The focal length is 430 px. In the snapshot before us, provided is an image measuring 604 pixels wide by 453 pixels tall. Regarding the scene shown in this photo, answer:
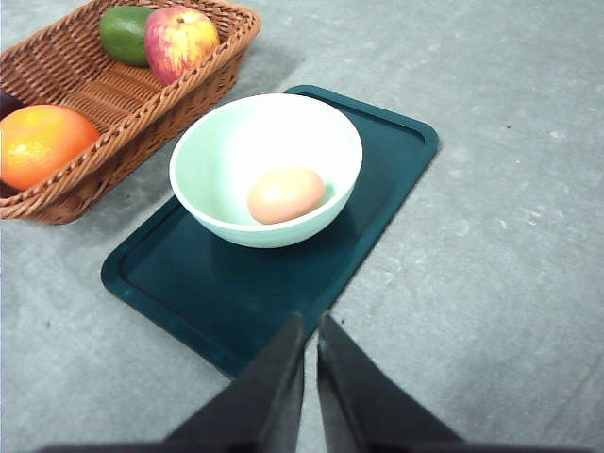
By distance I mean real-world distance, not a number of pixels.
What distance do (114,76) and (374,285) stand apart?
363mm

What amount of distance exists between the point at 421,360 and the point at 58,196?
0.918 feet

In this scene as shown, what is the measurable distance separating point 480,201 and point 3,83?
440 mm

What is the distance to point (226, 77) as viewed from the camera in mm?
419

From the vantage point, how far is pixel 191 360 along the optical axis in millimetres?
277

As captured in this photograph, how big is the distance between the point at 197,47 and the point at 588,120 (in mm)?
354

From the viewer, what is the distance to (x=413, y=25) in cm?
49.7

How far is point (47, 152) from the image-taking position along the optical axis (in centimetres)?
31.3

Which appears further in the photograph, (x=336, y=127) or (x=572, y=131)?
(x=572, y=131)

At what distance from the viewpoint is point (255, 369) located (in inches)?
3.56

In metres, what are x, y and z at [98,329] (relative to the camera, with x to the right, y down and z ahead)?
(-0.145, 0.072, 0.295)

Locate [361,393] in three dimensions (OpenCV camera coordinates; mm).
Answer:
(10, 32, 81)

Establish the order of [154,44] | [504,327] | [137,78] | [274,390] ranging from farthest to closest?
[137,78] > [154,44] > [504,327] > [274,390]

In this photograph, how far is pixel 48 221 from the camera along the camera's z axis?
339mm

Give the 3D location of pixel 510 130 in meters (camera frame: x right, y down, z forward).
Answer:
(0.179, -0.085, 0.384)

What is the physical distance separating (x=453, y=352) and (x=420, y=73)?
29.5cm

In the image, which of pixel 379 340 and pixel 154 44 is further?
pixel 154 44

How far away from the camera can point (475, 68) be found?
1.447ft

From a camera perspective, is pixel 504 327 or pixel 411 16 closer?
pixel 504 327

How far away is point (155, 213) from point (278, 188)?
0.115 meters

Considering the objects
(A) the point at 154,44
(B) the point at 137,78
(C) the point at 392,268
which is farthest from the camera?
(B) the point at 137,78

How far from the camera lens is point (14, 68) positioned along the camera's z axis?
0.399 meters

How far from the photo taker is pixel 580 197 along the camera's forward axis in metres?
0.335
